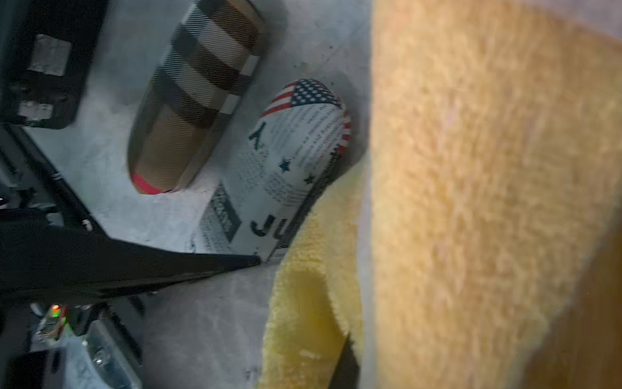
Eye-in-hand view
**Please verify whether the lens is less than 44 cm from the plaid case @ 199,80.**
Yes

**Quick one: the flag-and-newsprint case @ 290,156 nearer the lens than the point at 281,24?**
Yes

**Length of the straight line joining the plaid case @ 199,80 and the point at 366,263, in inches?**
About 8.9 in

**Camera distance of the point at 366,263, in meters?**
About 0.073 m

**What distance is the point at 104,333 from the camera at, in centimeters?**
About 37.8 cm

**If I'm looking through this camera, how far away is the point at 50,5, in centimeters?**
About 37.0 cm

